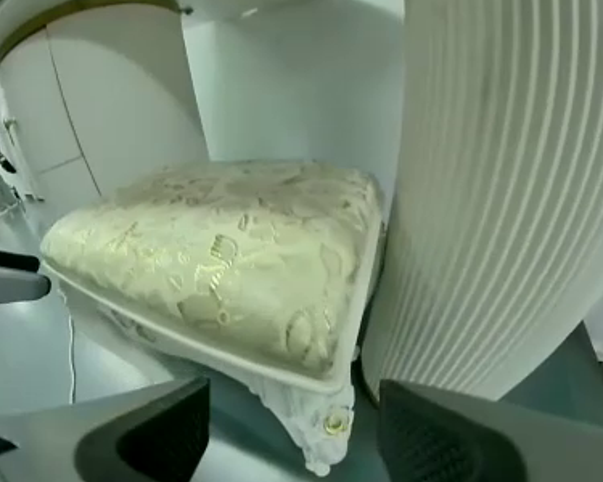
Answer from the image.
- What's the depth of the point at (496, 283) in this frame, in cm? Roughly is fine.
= 16
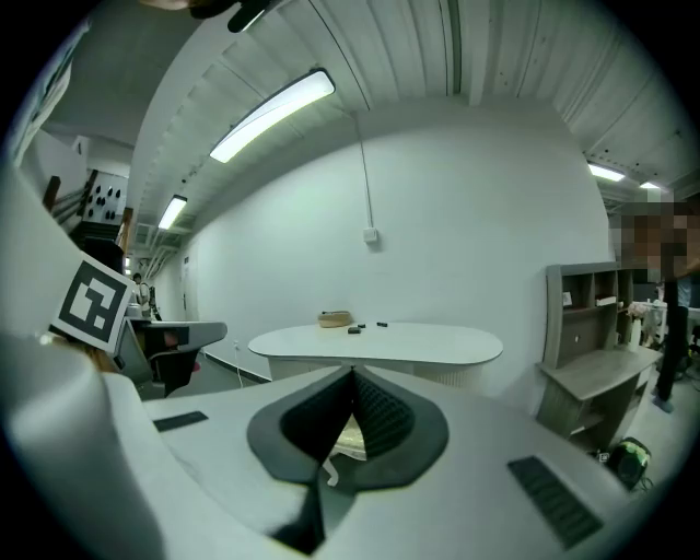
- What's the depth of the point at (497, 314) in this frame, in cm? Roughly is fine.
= 78
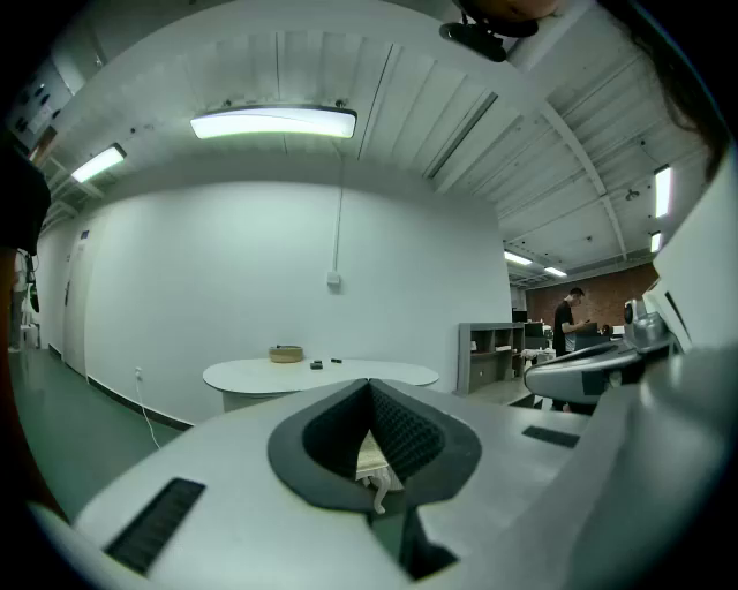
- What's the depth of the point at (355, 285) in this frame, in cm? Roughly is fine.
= 132
